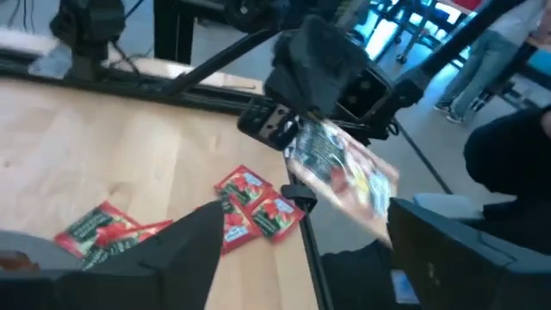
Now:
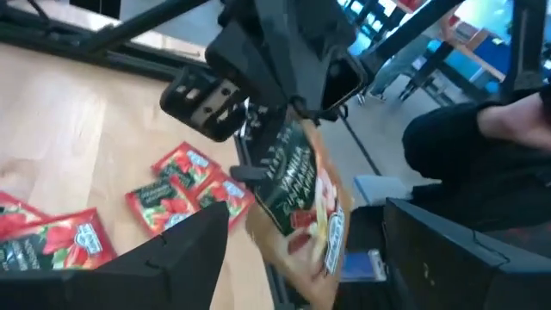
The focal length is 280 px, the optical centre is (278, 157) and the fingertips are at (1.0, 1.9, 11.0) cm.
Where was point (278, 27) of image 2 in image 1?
[303, 64]
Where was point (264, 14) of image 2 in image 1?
[296, 57]
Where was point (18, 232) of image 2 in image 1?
[122, 236]
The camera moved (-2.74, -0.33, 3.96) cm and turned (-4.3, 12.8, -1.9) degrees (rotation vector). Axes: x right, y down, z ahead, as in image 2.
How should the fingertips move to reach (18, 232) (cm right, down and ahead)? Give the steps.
Same point in image 1: (122, 236)
Lens distortion: small
Without the rotation = (122, 236) rotated by (4.3, -12.8, 1.9) degrees = (28, 218)
Disparity in y = 218 - 232 = -14 px
Pixels from centre = 218 - 157 = 61 px
Depth = (focal length * move down - pixels from centre * move ahead) / disparity = (280 * (-0.33) - 61 * 3.96) / (-14) = (-92.4 - 241.56) / (-14) = -333.96 / (-14) = 23.9 cm
Right of the camera: about -22.5 cm
Down from the camera: about 6.5 cm
From the fingertips = (right, down, depth) - fingertips = (-22.5, 6.5, 23.9) - (1.0, 1.9, 11.0) = (-23.5, 4.6, 12.9) cm
Would closing now pinch that exact spot? no
